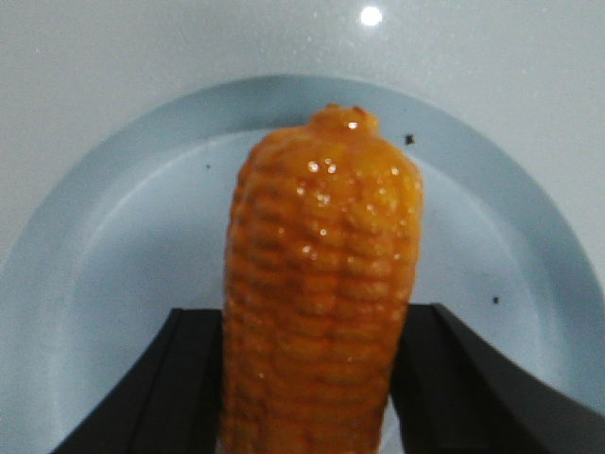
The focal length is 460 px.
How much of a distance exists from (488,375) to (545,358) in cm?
8.0

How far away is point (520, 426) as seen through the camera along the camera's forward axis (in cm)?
7.1

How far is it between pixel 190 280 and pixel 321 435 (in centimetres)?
7.4

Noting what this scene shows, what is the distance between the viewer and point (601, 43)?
0.16 metres

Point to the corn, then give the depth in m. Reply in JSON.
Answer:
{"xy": [320, 294], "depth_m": 0.088}

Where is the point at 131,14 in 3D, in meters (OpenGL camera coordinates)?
(-0.059, 0.071, -0.165)

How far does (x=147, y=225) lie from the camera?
0.504 feet

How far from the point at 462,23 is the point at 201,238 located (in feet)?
0.38

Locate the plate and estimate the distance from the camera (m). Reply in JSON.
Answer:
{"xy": [114, 256], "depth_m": 0.152}

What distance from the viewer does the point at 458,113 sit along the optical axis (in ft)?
0.52

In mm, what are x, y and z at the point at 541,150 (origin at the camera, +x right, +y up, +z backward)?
(81, 22, -158)

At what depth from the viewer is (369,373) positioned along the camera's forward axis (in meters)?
0.09

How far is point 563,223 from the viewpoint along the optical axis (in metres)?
0.14

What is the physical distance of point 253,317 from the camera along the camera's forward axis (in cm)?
9.3

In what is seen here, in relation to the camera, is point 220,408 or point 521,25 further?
point 521,25

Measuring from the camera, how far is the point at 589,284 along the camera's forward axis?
0.464 ft

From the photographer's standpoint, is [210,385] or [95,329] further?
[95,329]
